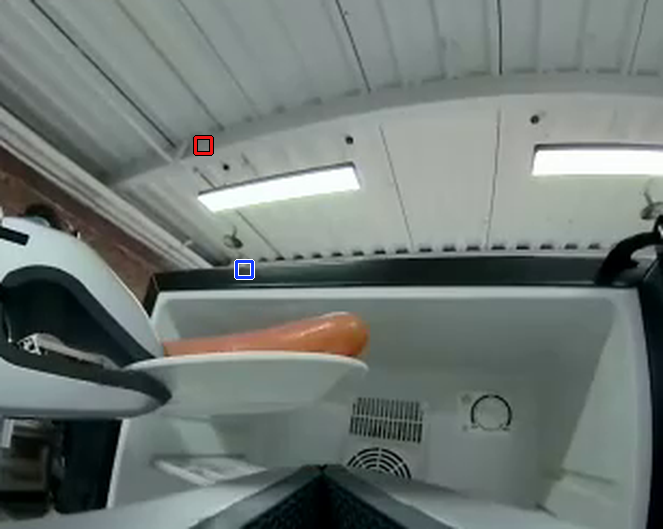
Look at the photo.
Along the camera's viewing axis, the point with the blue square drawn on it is 0.26 meters out.
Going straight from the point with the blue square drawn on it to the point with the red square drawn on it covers 2.25 meters.
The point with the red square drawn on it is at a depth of 2.18 meters.
